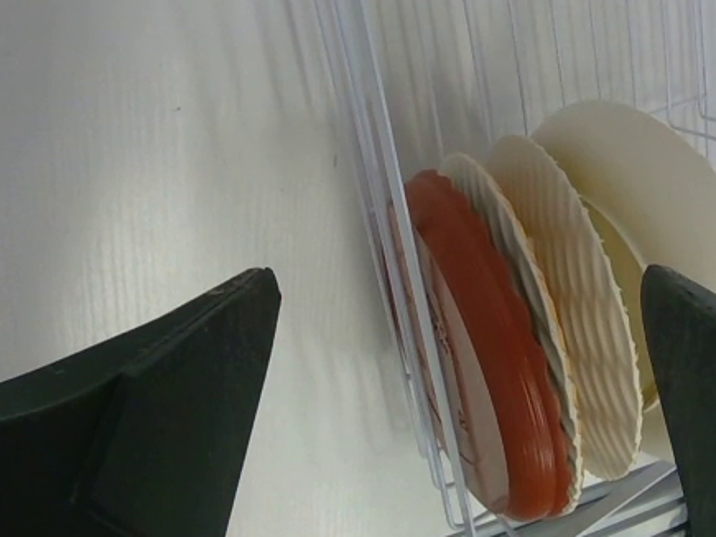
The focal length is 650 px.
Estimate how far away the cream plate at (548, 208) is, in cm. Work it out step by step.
Actual span ≈ 14.4 cm
Opposite edges: (523, 138), (631, 464)
Span in pixels = √((631 − 523)² + (464 − 138)²) = 343 px
Distance from the camera = focal length × actual span ÷ span in pixels = 650 × 14.4 ÷ 343 = 27.3 cm
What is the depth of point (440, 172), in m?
0.293
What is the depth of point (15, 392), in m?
0.083
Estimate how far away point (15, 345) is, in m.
0.298
